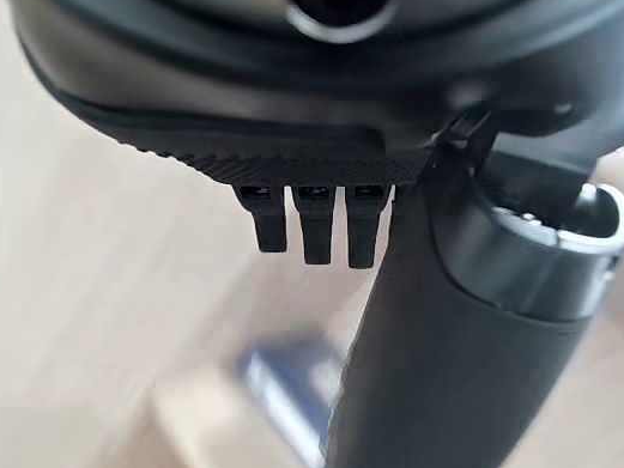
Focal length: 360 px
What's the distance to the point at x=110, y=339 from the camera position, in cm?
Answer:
28.5 cm.
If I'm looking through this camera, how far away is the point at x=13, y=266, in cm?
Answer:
22.0 cm.
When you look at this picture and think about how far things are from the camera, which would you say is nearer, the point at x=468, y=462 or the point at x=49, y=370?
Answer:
The point at x=468, y=462.
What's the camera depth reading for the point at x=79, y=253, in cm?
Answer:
23.5 cm.
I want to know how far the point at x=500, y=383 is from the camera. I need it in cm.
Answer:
5.6 cm.
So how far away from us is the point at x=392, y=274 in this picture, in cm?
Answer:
6.4 cm.
